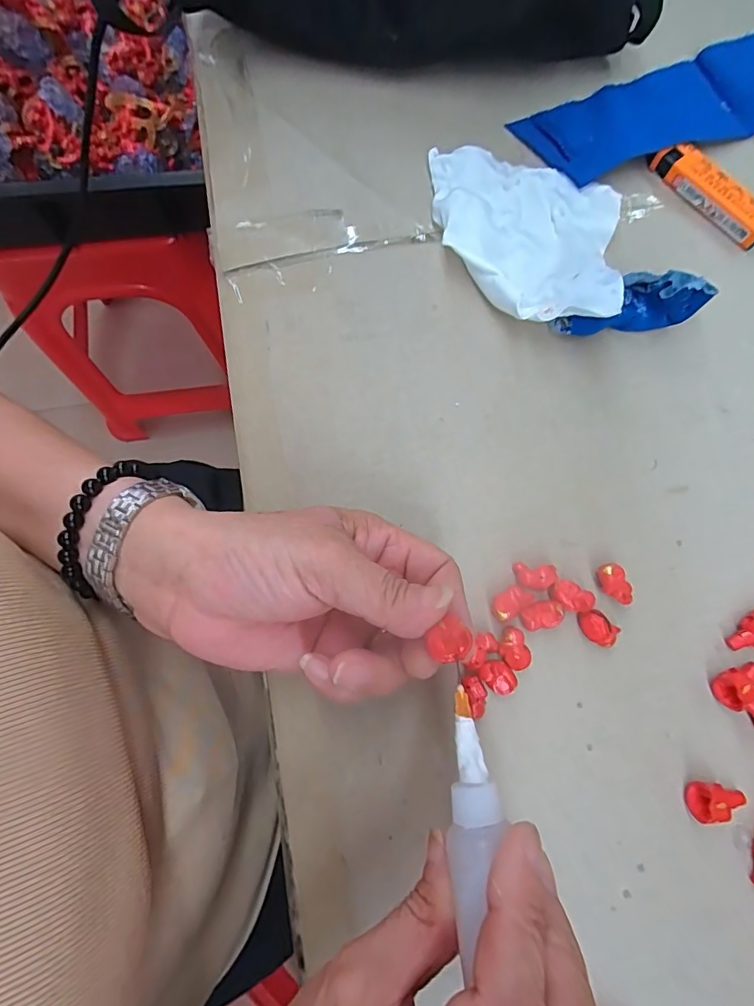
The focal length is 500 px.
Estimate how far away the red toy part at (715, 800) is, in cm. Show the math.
Edges: (683, 800), (747, 800)
True span ≈ 3.0 cm
Apparent span = 747 − 683 = 64 px
Depth = focal length × true span / apparent span = 500 × 3.0 / 64 = 23.4 cm
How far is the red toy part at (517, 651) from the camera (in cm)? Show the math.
Edges: (505, 627), (522, 671)
True span ≈ 2.3 cm
Apparent span = √((522 − 505)² + (671 − 627)²) = 47 px
Depth = focal length × true span / apparent span = 500 × 2.3 / 47 = 24.5 cm
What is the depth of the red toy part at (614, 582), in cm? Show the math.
Edges: (606, 563), (626, 606)
True span ≈ 2.4 cm
Apparent span = √((626 − 606)² + (606 − 563)²) = 47 px
Depth = focal length × true span / apparent span = 500 × 2.4 / 47 = 25.5 cm
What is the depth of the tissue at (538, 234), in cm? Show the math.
Edges: (432, 215), (620, 215)
True span ≈ 10.7 cm
Apparent span = 620 − 432 = 188 px
Depth = focal length × true span / apparent span = 500 × 10.7 / 188 = 28.5 cm
